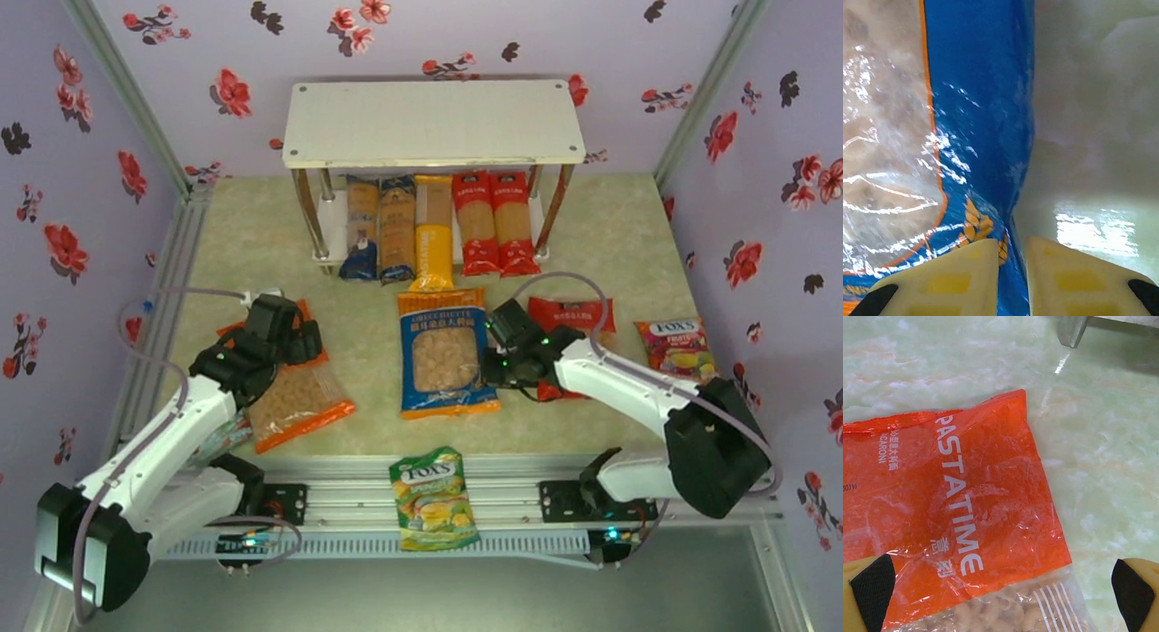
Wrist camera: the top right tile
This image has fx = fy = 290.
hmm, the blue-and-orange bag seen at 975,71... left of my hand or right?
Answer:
left
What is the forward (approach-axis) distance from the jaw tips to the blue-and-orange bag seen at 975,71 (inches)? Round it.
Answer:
2
